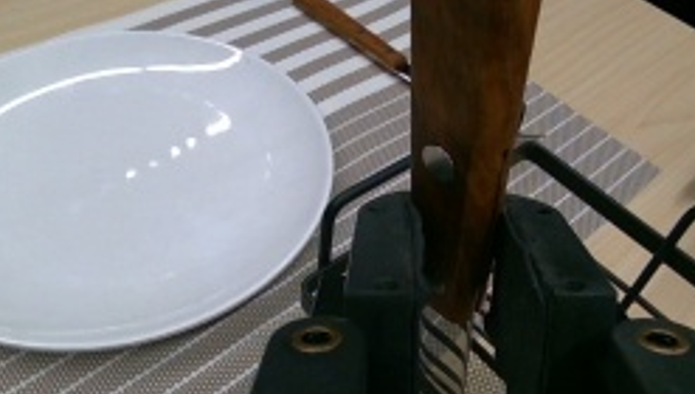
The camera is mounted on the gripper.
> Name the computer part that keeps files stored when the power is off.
The storage drive, such as an SSD
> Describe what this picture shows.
A dark gripper holds a utensil by its wooden handle above a table set with a white plate on a striped placemat, next to a black wire rack.
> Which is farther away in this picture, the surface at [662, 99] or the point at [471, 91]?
surface at [662, 99]
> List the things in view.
Plate, placemat, wooden-handled utensils, black wire rack, table, gripper
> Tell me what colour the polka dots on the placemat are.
The placemat has stripes, not polka dots.
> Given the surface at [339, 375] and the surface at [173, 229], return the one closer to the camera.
surface at [339, 375]
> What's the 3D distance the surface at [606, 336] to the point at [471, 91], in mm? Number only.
36
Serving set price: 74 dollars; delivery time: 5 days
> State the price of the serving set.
74 dollars
